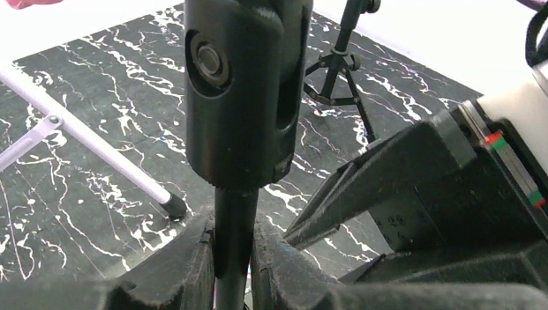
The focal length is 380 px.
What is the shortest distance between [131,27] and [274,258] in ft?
2.069

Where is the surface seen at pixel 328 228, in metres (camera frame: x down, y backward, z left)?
(0.035, -0.181, -0.025)

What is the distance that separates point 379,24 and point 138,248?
59.2 cm

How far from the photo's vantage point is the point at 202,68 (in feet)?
0.253

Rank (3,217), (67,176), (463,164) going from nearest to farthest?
(463,164) < (3,217) < (67,176)

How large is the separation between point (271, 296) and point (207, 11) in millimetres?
53

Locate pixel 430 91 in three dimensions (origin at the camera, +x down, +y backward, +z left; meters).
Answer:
(-0.098, -0.617, -0.240)

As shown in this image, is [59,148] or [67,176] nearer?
[67,176]

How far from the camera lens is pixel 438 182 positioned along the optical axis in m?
0.170

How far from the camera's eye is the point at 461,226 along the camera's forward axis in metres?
0.169

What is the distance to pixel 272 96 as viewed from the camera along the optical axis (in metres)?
0.078

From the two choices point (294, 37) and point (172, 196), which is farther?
point (172, 196)

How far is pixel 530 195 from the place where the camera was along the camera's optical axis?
14.6 centimetres

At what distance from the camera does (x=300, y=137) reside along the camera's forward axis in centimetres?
49.7

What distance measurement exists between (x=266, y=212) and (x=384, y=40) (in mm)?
454

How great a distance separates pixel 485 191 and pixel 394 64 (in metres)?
0.543

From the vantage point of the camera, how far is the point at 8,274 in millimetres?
310

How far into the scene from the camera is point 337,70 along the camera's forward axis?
491mm

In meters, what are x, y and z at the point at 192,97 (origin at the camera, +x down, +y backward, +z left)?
(-0.012, -0.081, 0.017)

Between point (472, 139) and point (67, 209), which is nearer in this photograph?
point (472, 139)

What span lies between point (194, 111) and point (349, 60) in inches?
16.67

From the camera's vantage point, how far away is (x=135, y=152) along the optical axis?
0.433 meters

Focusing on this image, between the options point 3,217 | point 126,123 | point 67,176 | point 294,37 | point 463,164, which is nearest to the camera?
point 294,37
